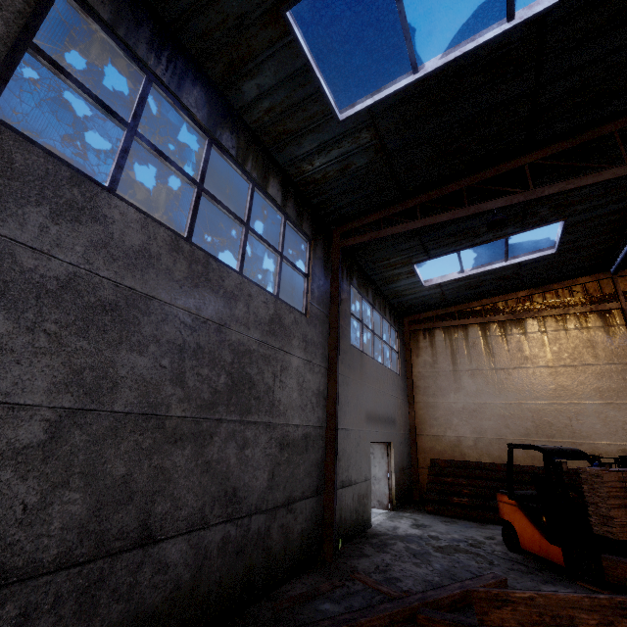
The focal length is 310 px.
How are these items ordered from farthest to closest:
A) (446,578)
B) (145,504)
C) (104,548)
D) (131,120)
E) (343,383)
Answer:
(343,383) → (446,578) → (131,120) → (145,504) → (104,548)

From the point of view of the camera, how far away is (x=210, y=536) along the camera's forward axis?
4.08 meters

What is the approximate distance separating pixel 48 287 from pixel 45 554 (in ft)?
7.52

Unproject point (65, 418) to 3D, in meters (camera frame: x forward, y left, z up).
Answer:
(2.88, 2.29, -0.97)

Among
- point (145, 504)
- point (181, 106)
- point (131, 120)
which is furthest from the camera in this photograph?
point (181, 106)

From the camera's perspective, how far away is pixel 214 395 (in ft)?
14.6

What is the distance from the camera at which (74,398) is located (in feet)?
9.75

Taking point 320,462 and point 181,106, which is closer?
point 181,106

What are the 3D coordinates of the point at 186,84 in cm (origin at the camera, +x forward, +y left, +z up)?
(478, 193, 349)

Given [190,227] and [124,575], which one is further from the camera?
[190,227]

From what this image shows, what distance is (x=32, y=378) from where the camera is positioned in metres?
2.72

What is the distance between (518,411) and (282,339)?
11.0 meters

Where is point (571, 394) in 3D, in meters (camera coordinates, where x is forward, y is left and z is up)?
(11.56, -9.52, -2.98)

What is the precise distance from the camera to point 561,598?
2.62 m

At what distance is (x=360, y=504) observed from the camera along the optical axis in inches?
324

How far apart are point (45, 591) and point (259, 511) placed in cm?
281

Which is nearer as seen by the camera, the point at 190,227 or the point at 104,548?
the point at 104,548

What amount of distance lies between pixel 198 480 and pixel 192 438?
0.54 metres

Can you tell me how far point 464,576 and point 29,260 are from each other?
8.24 metres

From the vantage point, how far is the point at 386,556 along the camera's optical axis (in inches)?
262

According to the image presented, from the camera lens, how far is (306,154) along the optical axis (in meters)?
6.74

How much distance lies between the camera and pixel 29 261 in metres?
2.81

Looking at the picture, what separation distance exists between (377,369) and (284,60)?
29.1ft
